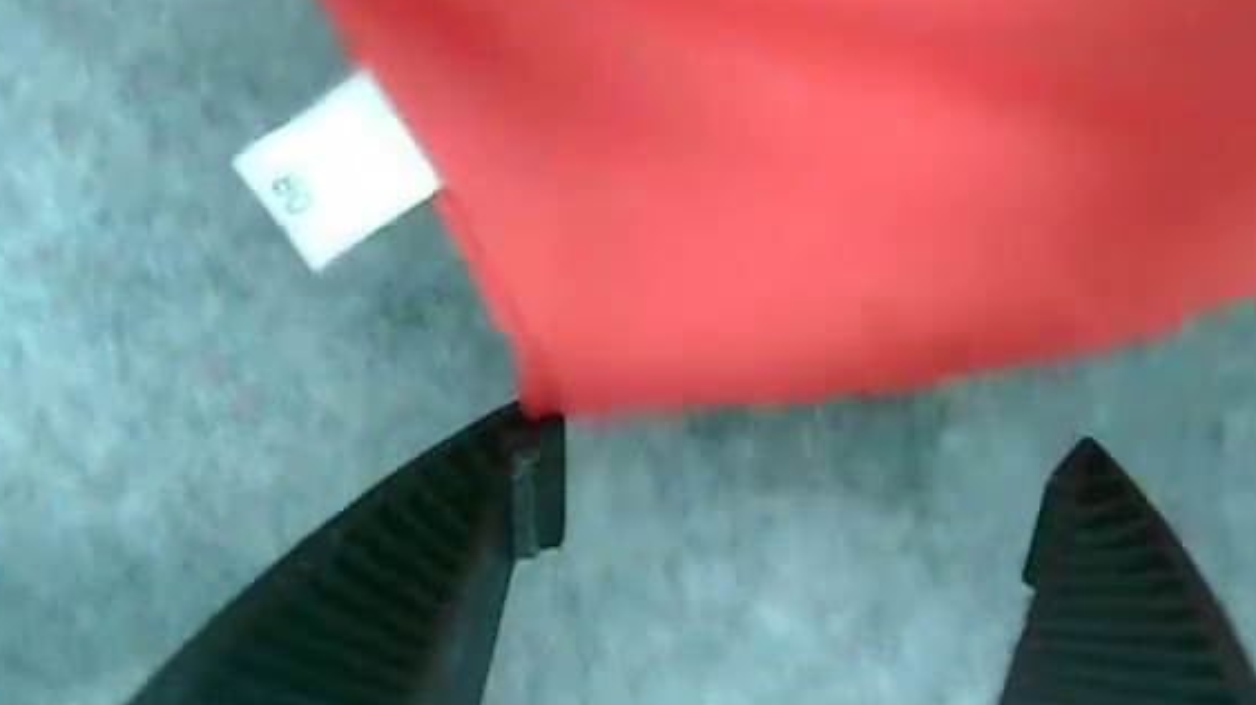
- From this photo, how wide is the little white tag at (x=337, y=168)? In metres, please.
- 0.022 metres or so.
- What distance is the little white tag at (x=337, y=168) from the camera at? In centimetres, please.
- Roughly 13.4 centimetres from the viewpoint.
